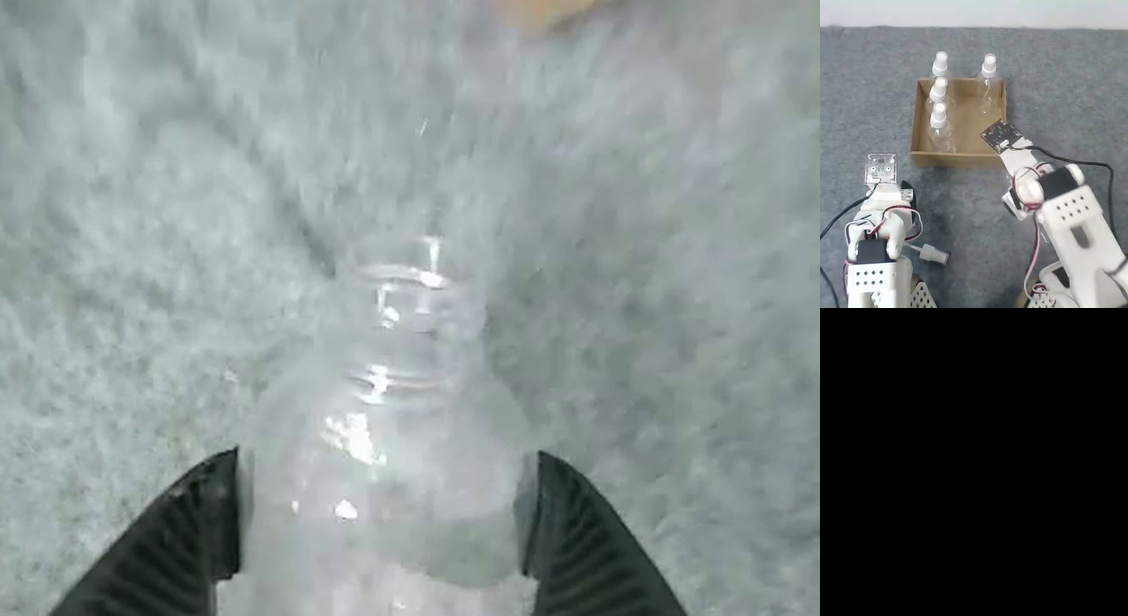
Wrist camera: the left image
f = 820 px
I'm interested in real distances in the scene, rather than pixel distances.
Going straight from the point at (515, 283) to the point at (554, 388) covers 3 cm.
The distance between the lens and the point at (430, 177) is 19 cm.
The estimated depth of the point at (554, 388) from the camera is 20 cm.
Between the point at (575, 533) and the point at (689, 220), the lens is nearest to the point at (575, 533).
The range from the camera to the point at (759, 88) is 19 cm.
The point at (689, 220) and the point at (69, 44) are 14 cm apart.
